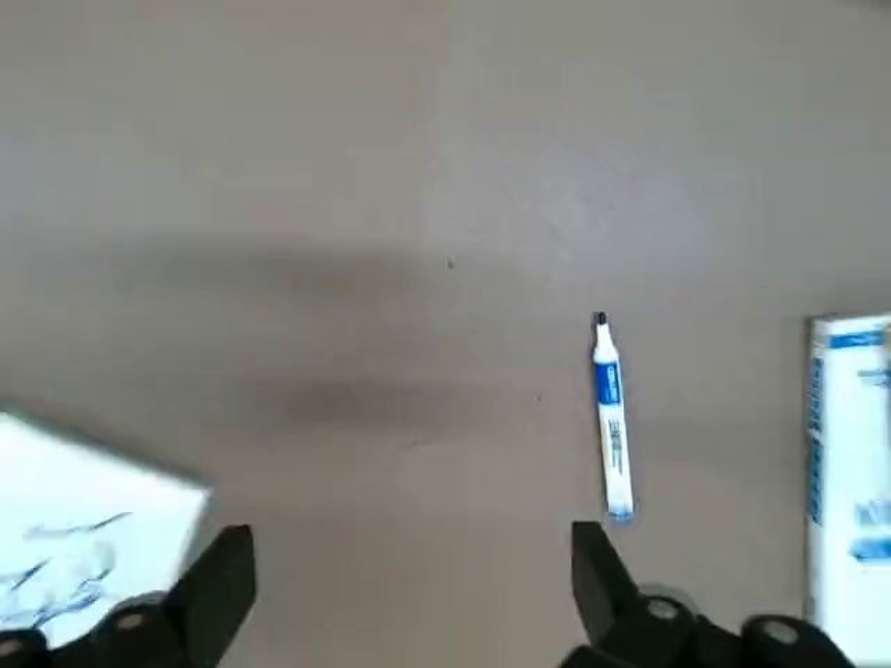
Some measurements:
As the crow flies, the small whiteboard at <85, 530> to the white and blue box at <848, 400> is 49.9 centimetres.
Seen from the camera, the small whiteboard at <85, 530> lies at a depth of 35.5 centimetres.
